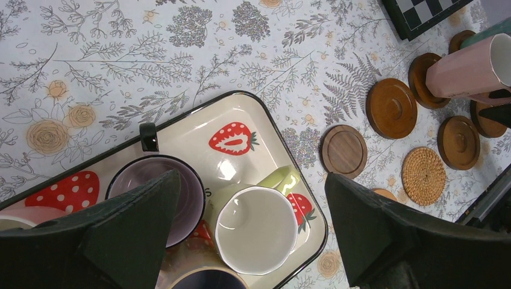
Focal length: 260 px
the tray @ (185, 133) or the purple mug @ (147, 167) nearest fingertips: The purple mug
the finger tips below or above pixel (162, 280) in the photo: Above
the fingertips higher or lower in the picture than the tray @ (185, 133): Lower
